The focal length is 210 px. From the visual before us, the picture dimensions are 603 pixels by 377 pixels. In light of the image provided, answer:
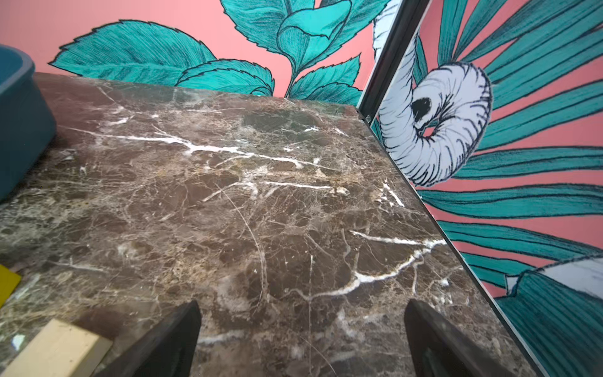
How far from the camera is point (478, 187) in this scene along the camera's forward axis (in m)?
0.273

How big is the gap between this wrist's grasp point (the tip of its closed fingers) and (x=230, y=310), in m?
0.085

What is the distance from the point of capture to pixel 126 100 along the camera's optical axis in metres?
0.286

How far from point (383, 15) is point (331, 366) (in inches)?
18.57

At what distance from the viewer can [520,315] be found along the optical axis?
23.4cm

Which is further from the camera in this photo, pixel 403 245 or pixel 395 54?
pixel 395 54

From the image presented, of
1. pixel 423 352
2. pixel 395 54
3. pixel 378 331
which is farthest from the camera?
pixel 395 54

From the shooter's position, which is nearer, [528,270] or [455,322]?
[455,322]

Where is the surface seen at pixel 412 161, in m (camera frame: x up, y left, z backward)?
(0.055, -0.203, -0.376)

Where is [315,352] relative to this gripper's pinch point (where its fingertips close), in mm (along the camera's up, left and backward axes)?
(-55, -11, -56)

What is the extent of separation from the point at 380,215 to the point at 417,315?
0.566ft

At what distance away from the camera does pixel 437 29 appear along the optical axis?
324mm

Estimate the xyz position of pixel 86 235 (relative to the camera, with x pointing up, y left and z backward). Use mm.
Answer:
(-31, 171, -169)

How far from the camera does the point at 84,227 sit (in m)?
0.173

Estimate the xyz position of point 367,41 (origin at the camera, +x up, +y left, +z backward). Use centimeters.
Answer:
(26.2, -12.8, -38.9)

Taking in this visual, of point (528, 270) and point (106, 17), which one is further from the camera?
point (106, 17)

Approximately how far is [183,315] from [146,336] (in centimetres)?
1.4

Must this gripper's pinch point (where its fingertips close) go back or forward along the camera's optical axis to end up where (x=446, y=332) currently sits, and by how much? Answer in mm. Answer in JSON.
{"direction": "back", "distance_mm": 24}

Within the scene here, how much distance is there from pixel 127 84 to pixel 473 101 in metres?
0.487

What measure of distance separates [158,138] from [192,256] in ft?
0.519

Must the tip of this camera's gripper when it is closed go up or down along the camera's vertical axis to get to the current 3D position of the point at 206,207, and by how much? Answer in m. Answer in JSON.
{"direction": "up", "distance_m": 0.038}

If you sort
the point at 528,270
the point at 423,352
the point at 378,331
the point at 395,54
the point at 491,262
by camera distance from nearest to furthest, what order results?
1. the point at 423,352
2. the point at 378,331
3. the point at 528,270
4. the point at 491,262
5. the point at 395,54

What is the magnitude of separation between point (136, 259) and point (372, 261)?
205mm

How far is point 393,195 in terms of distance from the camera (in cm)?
27.6

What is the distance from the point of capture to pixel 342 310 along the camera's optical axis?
0.173 meters

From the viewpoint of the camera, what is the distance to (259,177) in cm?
24.9

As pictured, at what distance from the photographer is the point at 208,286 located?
0.164 meters
